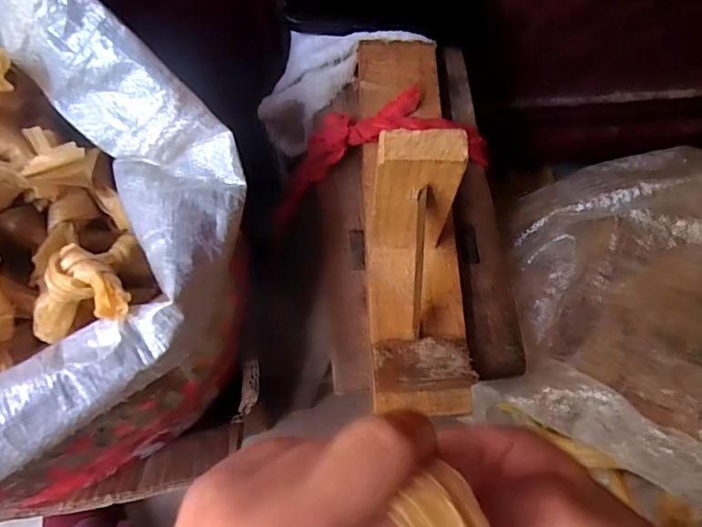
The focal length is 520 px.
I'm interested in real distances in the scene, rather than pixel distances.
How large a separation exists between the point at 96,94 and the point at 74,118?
1.8 cm

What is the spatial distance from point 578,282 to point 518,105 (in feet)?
1.145

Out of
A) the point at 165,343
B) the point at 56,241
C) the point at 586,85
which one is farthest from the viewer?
the point at 586,85

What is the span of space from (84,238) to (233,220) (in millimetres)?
95

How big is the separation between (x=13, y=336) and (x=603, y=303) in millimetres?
388

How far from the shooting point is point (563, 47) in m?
0.622

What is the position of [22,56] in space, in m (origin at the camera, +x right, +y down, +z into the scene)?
(-0.167, -0.105, 0.265)

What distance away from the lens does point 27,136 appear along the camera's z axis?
10.66 inches

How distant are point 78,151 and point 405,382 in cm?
21.5

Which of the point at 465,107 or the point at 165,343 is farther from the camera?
the point at 465,107

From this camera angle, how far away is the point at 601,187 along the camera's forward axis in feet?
1.266

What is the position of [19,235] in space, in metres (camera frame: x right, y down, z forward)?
(-0.174, -0.015, 0.274)

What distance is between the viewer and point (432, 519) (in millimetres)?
149

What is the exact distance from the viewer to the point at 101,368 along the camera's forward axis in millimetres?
204

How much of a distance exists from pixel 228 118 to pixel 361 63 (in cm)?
15.6

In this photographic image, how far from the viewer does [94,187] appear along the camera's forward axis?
28.7cm

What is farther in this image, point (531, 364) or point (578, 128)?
point (578, 128)

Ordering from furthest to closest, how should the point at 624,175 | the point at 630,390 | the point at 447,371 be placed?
the point at 624,175 > the point at 630,390 > the point at 447,371

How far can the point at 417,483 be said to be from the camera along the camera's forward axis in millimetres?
160

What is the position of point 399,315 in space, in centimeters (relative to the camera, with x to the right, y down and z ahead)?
(3.0, 3.2, 32.4)

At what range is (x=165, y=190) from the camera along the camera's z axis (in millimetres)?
259

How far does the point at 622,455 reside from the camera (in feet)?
0.949

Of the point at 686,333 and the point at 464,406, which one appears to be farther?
the point at 686,333
